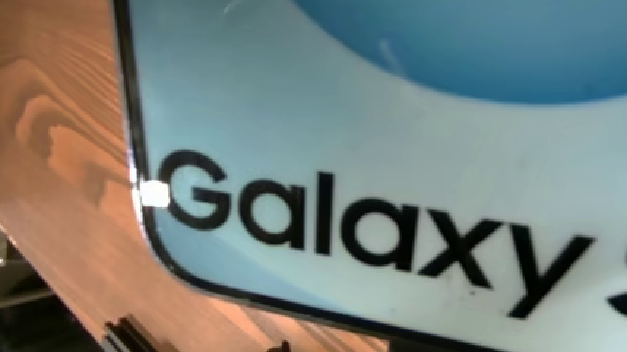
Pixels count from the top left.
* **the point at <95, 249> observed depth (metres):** 0.481
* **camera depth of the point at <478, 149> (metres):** 0.038
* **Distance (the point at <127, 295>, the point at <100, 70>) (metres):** 0.205
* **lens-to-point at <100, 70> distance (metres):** 0.447
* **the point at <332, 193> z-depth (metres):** 0.044
